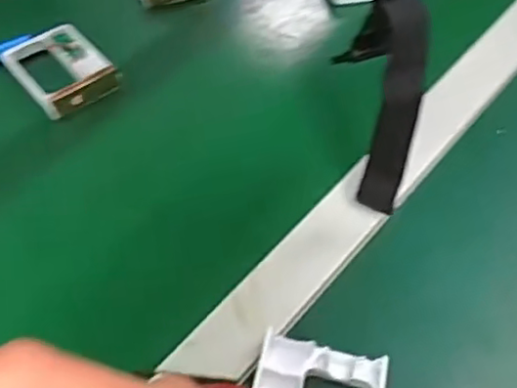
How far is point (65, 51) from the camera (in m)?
0.540
